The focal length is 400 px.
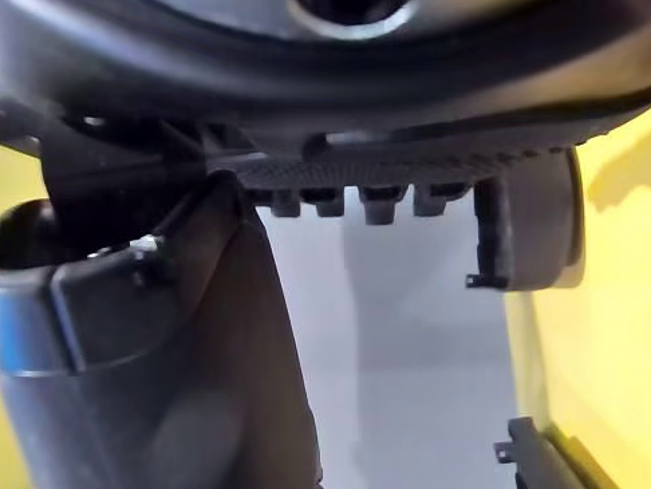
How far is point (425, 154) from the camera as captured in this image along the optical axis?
0.07 m

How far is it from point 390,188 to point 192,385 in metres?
0.06

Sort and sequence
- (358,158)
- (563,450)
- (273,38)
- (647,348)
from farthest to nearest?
1. (563,450)
2. (647,348)
3. (358,158)
4. (273,38)

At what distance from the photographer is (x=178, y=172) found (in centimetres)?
6.8

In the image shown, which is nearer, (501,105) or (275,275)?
(501,105)

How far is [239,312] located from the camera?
6.8 cm

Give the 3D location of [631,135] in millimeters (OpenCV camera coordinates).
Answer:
(108, -38, 147)

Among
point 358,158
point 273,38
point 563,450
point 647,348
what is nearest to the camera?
point 273,38

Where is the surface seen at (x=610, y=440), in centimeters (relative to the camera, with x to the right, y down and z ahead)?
(12.1, 8.3, 17.5)

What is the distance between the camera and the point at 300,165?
0.07m

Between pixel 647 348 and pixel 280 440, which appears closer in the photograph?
pixel 280 440

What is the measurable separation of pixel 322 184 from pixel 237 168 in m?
0.02

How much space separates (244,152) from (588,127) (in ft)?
0.18

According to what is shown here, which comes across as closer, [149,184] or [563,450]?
[149,184]

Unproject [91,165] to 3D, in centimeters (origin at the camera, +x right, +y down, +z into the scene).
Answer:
(-3.9, -1.3, 6.6)

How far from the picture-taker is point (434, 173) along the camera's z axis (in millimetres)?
79

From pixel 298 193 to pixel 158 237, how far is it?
58 millimetres

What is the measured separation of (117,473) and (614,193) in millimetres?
187

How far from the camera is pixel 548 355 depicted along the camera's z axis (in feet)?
0.78

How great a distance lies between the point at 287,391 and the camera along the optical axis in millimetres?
80

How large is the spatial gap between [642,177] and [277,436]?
148mm

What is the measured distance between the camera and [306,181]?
86 millimetres

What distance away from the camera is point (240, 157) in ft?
0.24
